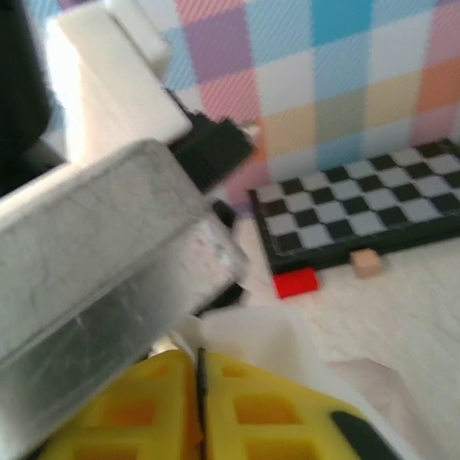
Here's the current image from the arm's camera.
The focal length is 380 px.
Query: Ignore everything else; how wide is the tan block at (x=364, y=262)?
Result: 3.9 cm
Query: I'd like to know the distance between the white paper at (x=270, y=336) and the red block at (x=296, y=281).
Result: 48.7 cm
